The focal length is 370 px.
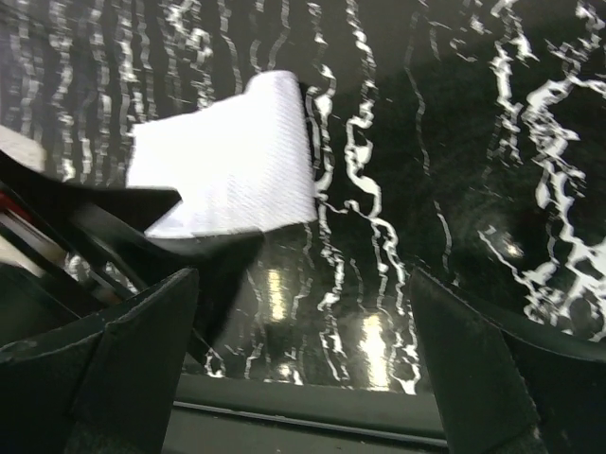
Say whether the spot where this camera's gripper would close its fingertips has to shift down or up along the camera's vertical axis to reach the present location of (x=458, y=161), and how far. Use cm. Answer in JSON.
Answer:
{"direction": "up", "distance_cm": 7.2}

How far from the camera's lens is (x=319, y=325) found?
33.7 cm

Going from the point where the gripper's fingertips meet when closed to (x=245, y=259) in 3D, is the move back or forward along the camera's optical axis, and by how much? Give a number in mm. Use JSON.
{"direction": "forward", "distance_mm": 75}

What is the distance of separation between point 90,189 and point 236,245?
9.8 centimetres

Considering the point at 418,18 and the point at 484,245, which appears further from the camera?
the point at 418,18

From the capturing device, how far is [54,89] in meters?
0.588

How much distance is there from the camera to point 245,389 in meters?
0.382

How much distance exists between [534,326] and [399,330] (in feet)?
0.719

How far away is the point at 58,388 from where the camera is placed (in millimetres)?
66

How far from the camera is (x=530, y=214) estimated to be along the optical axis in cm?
25.4

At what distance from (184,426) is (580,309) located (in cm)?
40.6

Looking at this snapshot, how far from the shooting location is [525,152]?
0.256 meters

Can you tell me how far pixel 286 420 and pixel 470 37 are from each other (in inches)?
14.44

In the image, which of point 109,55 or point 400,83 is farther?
point 109,55

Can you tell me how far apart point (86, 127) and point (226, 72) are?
274mm

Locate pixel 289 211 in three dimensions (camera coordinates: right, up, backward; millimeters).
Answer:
(-16, 18, -332)

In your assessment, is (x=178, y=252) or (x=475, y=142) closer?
(x=178, y=252)

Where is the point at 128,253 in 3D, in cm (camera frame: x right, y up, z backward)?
(-7.6, -0.9, -15.7)

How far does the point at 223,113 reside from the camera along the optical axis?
1.261ft

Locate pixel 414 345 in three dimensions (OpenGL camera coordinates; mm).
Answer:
(85, -91, -293)

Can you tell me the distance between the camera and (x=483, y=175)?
0.884 ft

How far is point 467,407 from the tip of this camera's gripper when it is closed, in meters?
0.073

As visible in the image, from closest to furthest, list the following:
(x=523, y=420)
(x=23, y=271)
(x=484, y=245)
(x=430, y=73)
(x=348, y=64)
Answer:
(x=523, y=420)
(x=23, y=271)
(x=484, y=245)
(x=430, y=73)
(x=348, y=64)

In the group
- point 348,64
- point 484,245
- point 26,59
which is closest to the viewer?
point 484,245

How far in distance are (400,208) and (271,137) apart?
0.134m

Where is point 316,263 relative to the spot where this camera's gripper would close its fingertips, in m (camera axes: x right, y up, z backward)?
(0.011, -0.010, -0.190)

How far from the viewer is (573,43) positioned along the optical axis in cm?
24.3
